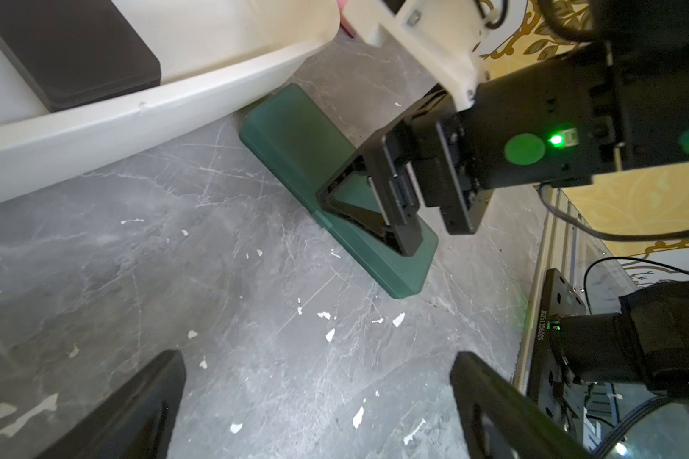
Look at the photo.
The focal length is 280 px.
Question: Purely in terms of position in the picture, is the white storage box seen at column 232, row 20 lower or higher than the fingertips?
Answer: higher

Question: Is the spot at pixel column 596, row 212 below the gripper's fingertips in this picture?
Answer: no

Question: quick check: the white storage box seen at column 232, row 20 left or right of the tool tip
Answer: left

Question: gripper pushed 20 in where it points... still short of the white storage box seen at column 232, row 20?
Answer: no

